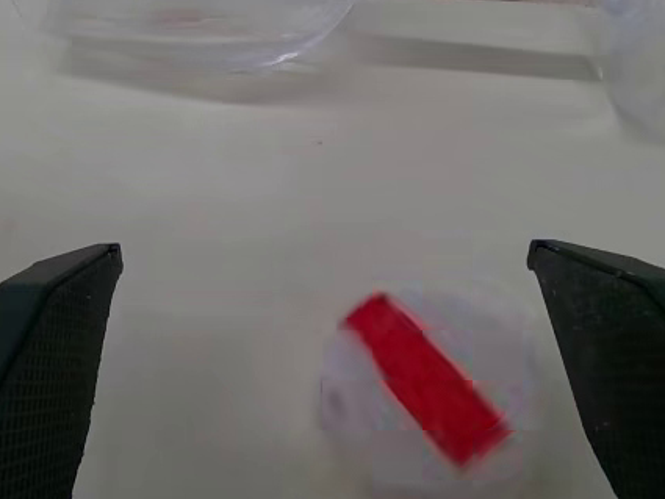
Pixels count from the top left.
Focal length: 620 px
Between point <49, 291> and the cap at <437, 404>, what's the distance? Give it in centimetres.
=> 6.8cm or so.
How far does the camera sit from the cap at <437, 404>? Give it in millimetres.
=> Maybe 111mm.
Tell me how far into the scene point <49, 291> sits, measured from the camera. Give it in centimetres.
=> Close to 7.1cm.
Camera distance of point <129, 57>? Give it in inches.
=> The depth is 7.5in.
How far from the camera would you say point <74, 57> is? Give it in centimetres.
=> 18.7cm or so.
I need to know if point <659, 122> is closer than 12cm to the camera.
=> nope
